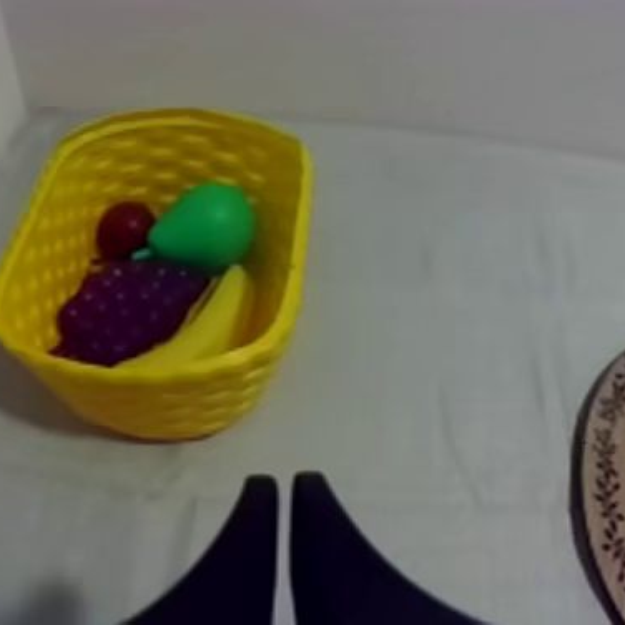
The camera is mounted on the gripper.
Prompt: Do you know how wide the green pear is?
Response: 6.8 centimeters

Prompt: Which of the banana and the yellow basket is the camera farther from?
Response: the banana

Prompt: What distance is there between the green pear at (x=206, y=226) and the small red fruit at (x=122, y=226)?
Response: 7.0 centimeters

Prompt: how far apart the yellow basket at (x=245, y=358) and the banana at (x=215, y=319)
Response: 7.8 centimeters

